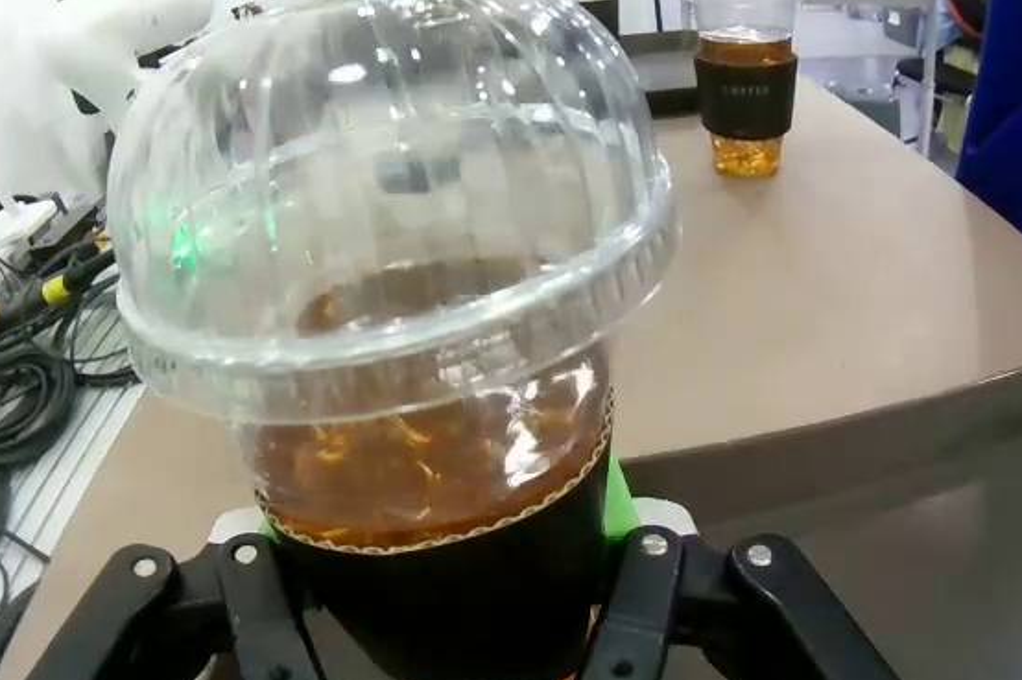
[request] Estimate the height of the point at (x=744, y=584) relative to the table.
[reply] Its height is 11.9 centimetres.
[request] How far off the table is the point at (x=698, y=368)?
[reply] Its height is 0.0 centimetres.
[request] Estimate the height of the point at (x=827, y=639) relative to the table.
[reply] Its height is 12.2 centimetres.
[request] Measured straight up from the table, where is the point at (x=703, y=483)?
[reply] It's 1.8 centimetres up.
